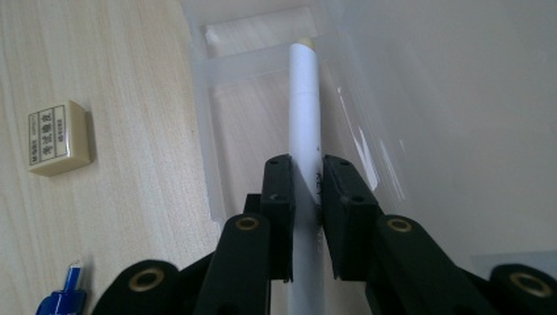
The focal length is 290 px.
the small cream eraser at pixel column 58, row 141 maximum length	3.3 cm
viewer distance to the small cream eraser at pixel column 58, row 141	13.3 cm
